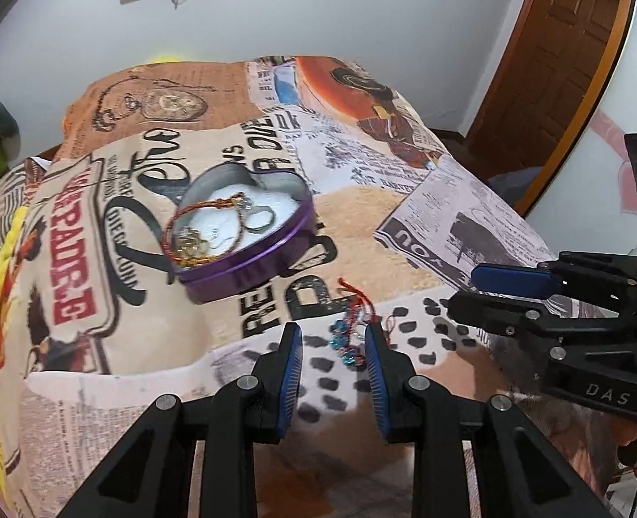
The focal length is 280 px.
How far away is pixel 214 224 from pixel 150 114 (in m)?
0.362

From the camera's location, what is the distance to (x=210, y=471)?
1.76 inches

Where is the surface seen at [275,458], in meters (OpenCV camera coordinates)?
(-0.020, 0.085, 0.094)

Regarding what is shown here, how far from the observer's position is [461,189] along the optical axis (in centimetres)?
30.8

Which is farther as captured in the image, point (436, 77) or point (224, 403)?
point (436, 77)

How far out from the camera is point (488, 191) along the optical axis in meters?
0.330

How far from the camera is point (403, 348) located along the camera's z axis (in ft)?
0.458

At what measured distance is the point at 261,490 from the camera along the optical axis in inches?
3.27

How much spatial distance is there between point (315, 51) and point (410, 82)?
682 mm

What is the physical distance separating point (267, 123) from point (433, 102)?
1.804m

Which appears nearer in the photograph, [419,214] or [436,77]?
[419,214]

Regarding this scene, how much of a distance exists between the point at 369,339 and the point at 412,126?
1.764 ft

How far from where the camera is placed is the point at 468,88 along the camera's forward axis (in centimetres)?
153.7

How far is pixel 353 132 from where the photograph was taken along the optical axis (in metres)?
0.390

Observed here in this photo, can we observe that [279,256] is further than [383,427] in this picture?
Yes

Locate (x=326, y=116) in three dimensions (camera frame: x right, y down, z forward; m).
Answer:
(0.011, -0.233, 0.408)

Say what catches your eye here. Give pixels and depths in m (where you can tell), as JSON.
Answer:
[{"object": "braided red-and-gold bracelet", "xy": [204, 228]}, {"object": "purple heart-shaped tin", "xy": [245, 237], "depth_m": 0.169}, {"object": "printed bedspread", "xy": [424, 206], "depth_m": 0.258}]

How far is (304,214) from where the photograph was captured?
0.538 ft
